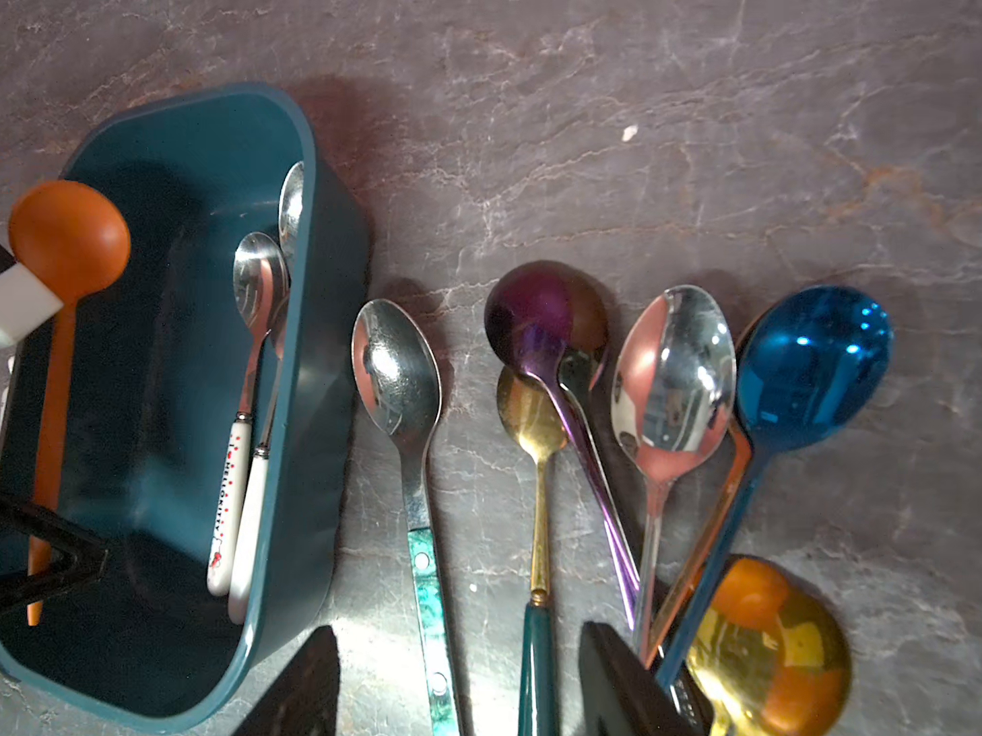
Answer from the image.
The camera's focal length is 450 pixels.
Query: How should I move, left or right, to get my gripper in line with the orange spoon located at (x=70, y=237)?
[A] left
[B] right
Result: [A] left
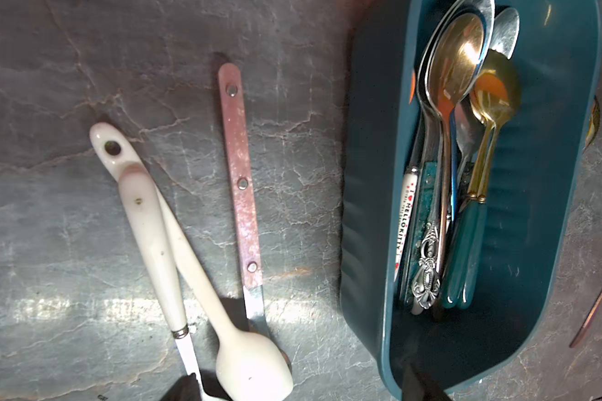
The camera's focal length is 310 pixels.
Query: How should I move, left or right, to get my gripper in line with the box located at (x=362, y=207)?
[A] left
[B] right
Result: [B] right
